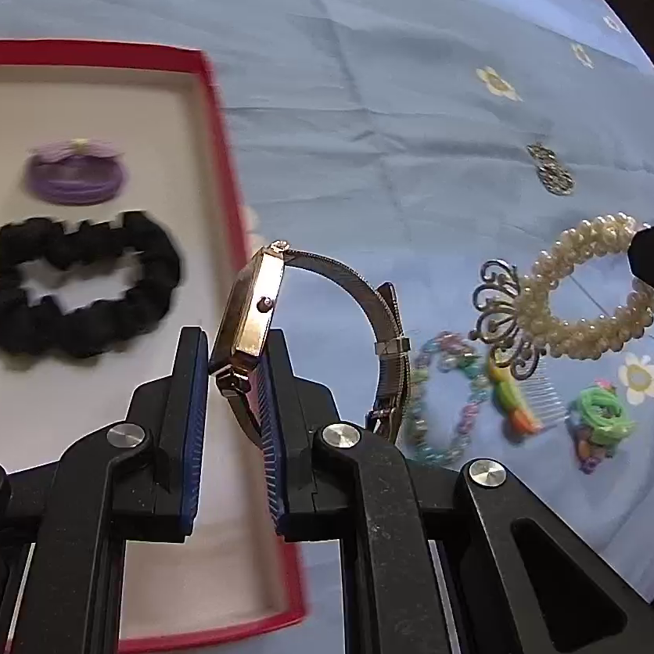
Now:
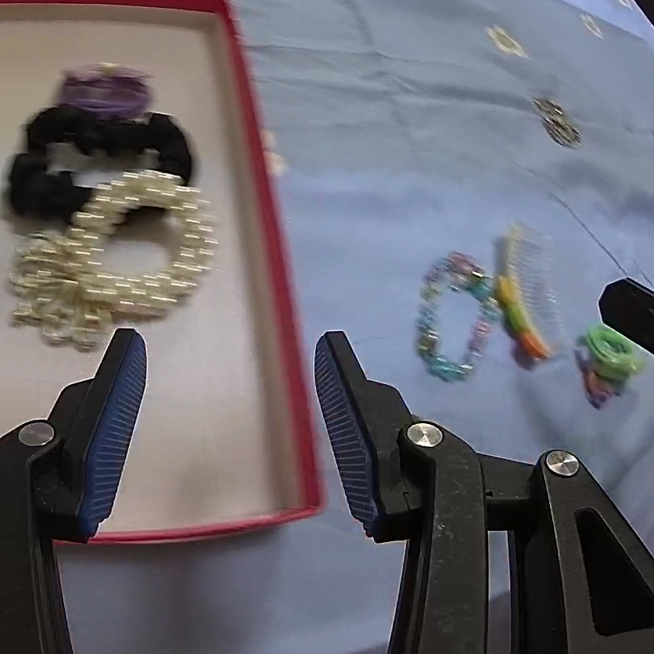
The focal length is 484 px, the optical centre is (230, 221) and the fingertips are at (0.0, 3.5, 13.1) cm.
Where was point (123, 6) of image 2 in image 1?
[96, 67]
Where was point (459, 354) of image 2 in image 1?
[446, 440]
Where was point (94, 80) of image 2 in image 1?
[64, 159]
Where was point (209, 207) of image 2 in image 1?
[189, 311]
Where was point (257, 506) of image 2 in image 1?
[244, 608]
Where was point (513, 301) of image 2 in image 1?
[503, 376]
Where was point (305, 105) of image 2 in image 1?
[288, 175]
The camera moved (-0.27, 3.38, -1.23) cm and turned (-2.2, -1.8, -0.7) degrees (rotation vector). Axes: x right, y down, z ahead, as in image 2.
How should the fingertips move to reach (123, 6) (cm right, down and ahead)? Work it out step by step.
In image 1: (96, 67)
Lens distortion: too large to triangulate
Estimated depth ≈ 27.9 cm
Right of the camera ≈ -6.7 cm
Down from the camera ≈ -13.5 cm
Offset = (right, down, depth) - fingertips = (-6.7, -13.5, 27.9) - (0.0, 3.5, 13.1) = (-6.7, -17.0, 14.8) cm
Between the fingers? no
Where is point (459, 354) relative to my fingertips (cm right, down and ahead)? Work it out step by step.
In image 1: (446, 440)
Lens distortion: too large to triangulate
Estimated depth ≈ 21.6 cm
Right of the camera ≈ 11.5 cm
Down from the camera ≈ 6.6 cm
Offset = (right, down, depth) - fingertips = (11.5, 6.6, 21.6) - (0.0, 3.5, 13.1) = (11.5, 3.1, 8.5) cm
Between the fingers? no
